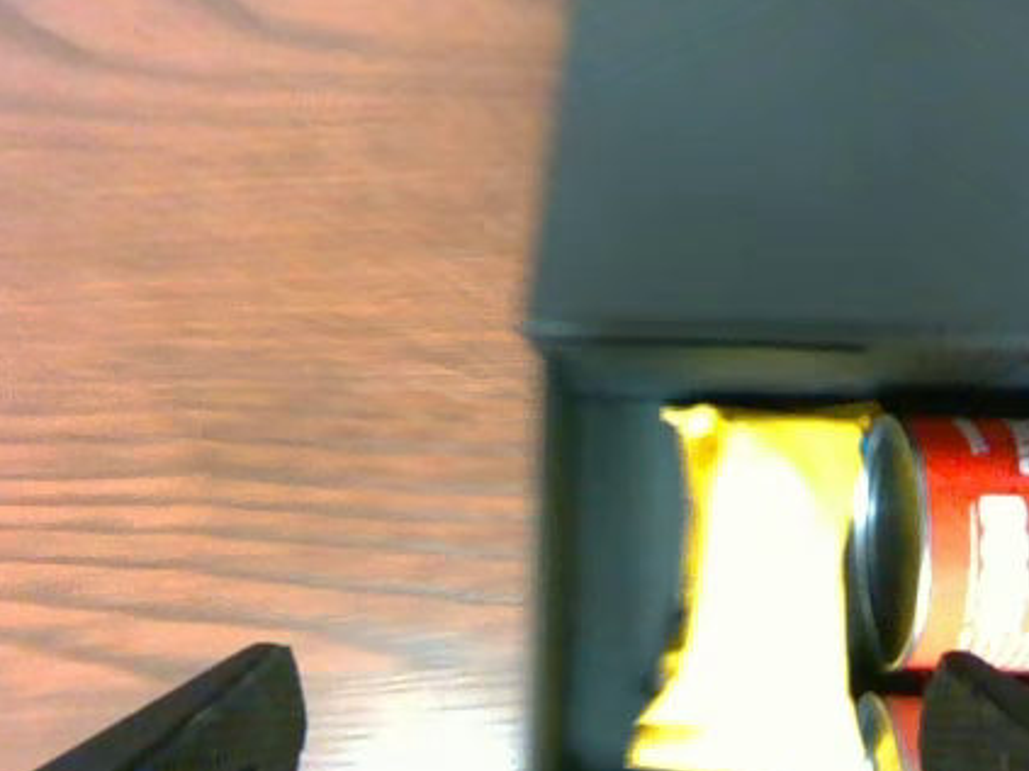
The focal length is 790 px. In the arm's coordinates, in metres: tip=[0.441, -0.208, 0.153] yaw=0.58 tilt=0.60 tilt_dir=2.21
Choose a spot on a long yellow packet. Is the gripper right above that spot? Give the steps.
Long yellow packet: at (743, 723)
Spot straight below the gripper: (622, 585)
Gap right in the picture ≈ 0.035 m
Gap up in the picture ≈ -0.036 m
Picture right, in the arm's axes = (cos(yaw), sin(yaw)) = (cos(0.58), sin(0.58)) = (0.836, 0.548)
Picture up, in the arm's axes = (-sin(yaw), cos(yaw)) = (-0.548, 0.836)
Move = gap right × picture right + gap up × picture up = 0.035 × (0.836, 0.548) + (-0.036) × (-0.548, 0.836) = (0.049, -0.011) m
New position = tip + move = (0.441, -0.208) + (0.049, -0.011) = (0.490, -0.219) m
Distance to move = √(0.049² + (-0.011)²) = 0.050 m
Lined up (within 0.02 m)? 0.050 ≥ 0.02, so no
